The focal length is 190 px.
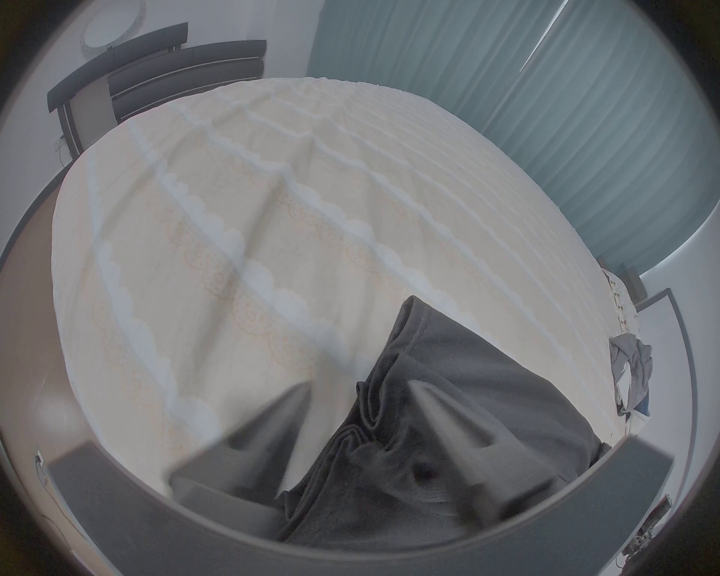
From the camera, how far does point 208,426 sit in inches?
2.68

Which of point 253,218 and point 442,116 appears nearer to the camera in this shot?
point 253,218

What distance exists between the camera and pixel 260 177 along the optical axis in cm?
14.1

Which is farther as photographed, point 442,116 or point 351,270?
point 442,116

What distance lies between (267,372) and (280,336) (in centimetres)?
2.0

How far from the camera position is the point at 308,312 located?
0.11 m

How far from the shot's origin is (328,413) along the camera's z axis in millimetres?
90

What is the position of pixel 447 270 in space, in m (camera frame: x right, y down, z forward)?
(0.077, -0.016, 0.161)

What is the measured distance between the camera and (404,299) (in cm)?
13.5

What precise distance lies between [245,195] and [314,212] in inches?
2.22

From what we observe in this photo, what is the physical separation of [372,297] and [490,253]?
0.548 feet

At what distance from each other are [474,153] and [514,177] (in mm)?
202

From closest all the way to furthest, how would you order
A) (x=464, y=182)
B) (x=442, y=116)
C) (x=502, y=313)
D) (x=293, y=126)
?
(x=502, y=313) < (x=293, y=126) < (x=464, y=182) < (x=442, y=116)

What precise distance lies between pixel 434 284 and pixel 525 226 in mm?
307

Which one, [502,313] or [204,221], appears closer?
[204,221]

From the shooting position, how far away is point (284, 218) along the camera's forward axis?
0.13m

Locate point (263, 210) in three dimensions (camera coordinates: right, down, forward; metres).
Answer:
(-0.070, -0.056, 0.127)

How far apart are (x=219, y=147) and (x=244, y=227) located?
13.5 cm

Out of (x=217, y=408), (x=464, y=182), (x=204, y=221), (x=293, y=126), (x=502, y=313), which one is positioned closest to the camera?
(x=217, y=408)

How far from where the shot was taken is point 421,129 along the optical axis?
13.63 inches

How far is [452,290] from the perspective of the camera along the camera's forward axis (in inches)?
6.04

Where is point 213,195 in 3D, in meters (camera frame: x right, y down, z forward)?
(-0.113, -0.072, 0.121)

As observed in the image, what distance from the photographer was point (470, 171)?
30.6cm
